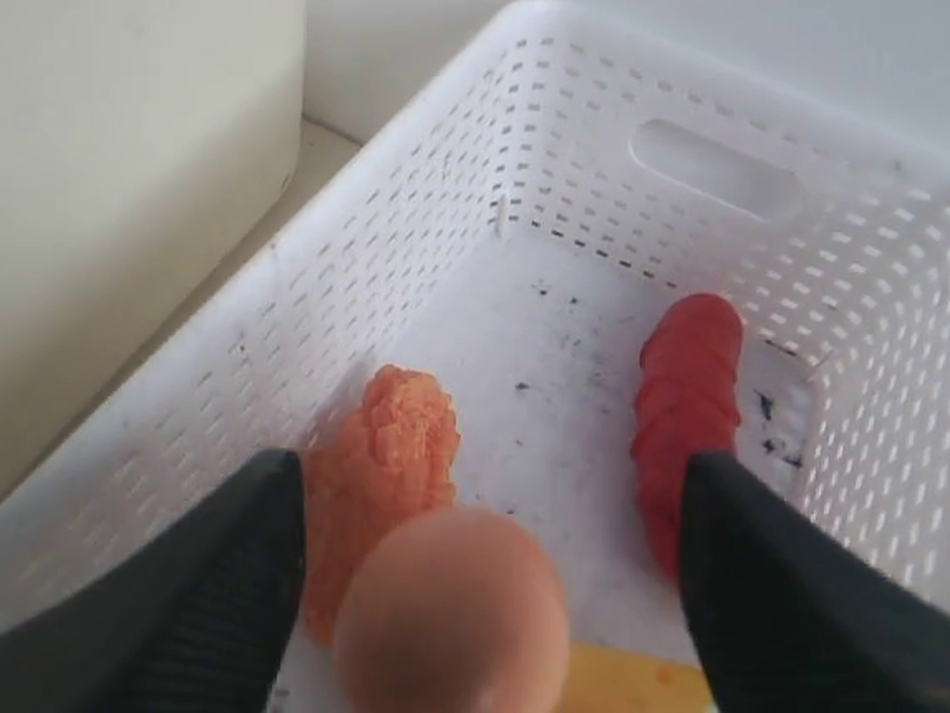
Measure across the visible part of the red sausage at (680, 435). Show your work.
Real size ~ 2.7 cm
Edges: (636, 432), (734, 439)
Apparent size = sqrt((734 - 636)**2 + (439 - 432)**2) = 98 px
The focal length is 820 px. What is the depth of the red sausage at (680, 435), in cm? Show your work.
Depth = focal length * real size / apparent size = 820 * 2.7 / 98 = 22.6 cm
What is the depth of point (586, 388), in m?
0.255
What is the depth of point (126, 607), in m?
0.076
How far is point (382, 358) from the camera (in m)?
0.250
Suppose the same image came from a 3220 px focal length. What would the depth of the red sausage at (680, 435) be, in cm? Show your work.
Depth = focal length * real size / apparent size = 3220 * 2.7 / 98 = 88.7 cm
